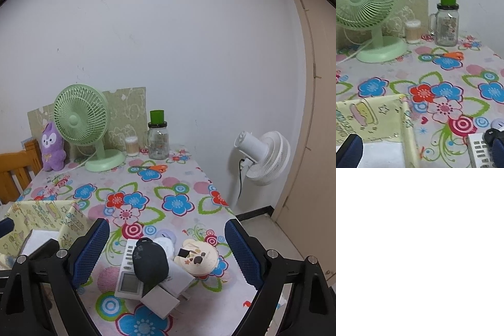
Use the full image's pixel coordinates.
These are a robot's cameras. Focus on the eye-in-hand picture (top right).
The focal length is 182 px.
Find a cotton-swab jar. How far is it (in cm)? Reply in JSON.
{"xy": [413, 31], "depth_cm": 60.8}
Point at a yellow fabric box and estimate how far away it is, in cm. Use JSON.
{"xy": [353, 119], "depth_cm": 25.0}
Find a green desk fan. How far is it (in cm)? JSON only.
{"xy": [362, 4], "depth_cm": 38.3}
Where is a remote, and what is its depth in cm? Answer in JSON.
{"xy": [486, 167], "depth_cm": 23.2}
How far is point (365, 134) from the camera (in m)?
0.27
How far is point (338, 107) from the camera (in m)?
0.24
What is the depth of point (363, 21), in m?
0.42
